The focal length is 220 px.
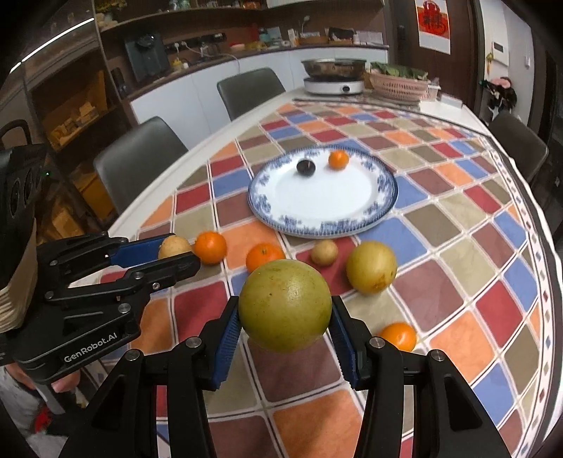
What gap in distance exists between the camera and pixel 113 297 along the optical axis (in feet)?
0.26

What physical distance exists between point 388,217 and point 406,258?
0.07 m

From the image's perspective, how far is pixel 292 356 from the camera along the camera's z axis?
0.17 metres

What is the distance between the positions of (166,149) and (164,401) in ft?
2.90

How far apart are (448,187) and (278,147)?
333 millimetres

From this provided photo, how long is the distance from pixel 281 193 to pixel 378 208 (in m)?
0.14

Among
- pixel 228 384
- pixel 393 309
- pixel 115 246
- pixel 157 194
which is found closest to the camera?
pixel 115 246

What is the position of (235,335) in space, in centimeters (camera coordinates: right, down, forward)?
(-2.4, 4.4, 9.5)

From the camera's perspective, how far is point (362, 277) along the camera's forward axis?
174 millimetres

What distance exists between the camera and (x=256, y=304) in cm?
9.1

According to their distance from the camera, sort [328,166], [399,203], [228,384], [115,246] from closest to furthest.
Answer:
[115,246] → [228,384] → [399,203] → [328,166]

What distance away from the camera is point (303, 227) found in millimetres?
249

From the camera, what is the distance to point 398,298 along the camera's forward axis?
0.614 ft

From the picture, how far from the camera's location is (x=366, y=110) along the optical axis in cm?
52.6

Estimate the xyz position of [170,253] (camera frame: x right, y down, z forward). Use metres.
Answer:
(-0.077, 0.007, 0.132)

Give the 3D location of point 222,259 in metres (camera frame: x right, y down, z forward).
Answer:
(-0.072, 0.019, 0.245)

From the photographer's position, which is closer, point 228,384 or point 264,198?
point 228,384

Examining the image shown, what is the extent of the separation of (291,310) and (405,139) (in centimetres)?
47.2

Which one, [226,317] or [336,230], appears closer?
[226,317]

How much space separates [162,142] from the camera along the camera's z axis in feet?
2.37

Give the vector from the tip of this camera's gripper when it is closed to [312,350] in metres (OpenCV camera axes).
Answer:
(0.023, 0.057, 0.044)

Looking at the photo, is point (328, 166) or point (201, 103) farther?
point (201, 103)

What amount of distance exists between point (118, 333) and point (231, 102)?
3.143ft

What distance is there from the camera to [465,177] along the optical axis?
28.6cm

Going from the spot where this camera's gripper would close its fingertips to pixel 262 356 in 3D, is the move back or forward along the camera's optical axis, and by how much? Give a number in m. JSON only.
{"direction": "forward", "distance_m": 0.047}

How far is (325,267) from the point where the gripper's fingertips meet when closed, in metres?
0.10

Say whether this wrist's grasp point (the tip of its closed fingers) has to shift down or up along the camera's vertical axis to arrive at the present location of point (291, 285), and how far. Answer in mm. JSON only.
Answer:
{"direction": "up", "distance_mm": 19}
